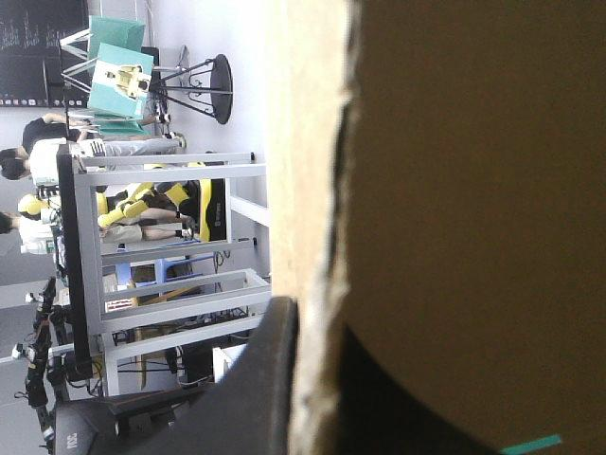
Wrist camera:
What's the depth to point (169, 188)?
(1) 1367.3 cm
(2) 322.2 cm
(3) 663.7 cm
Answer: 2
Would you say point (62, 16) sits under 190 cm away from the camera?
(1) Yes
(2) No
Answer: 2
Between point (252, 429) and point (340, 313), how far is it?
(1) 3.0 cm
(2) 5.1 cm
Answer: 1
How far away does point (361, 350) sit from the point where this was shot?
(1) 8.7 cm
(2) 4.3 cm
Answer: 1
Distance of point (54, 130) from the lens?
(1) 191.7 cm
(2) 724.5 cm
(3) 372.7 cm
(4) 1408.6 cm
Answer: 3
